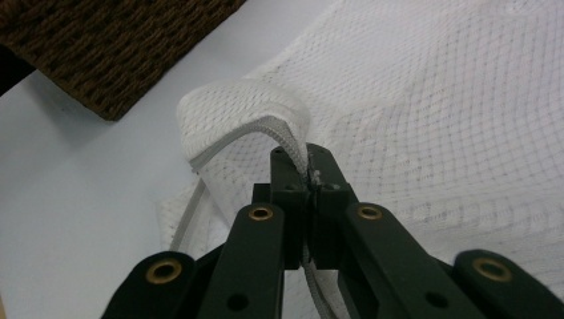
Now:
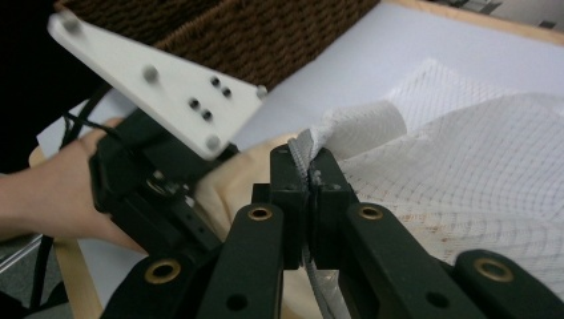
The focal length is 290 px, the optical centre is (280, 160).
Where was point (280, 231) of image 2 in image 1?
on the gripper
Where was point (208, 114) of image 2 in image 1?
out of view
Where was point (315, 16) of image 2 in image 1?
out of view
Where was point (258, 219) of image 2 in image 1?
on the gripper
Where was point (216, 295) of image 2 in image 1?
on the gripper
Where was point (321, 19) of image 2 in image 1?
out of view
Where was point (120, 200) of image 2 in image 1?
out of view
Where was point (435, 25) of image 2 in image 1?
out of view
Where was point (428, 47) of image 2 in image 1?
out of view
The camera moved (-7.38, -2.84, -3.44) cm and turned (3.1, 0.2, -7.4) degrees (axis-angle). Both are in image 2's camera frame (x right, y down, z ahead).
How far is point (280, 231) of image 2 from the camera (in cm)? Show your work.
Match in image 1: it moves with the camera, so can't triangulate
Depth ≈ 6.8 cm
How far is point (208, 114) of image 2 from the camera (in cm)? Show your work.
Match in image 1: out of view, so can't triangulate
Depth ≈ 12.6 cm
